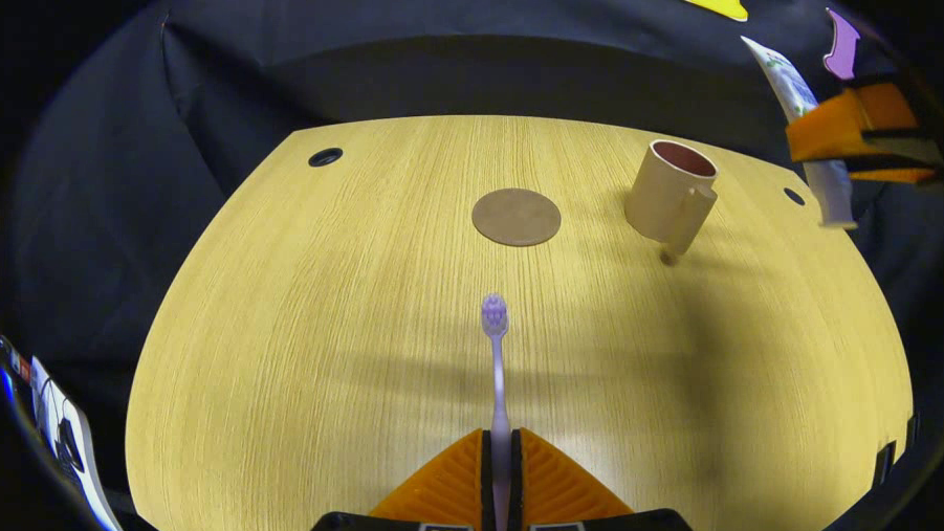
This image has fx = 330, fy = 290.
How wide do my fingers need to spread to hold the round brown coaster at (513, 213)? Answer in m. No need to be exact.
About 0.09 m across.
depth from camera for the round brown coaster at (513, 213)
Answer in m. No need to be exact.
Depth: 0.32 m.
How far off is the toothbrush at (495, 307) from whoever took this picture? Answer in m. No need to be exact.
Somewhere near 0.17 m.
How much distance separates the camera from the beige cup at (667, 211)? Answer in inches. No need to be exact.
Maybe 11 in.
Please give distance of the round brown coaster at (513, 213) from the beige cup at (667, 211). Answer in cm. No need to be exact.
About 15 cm apart.
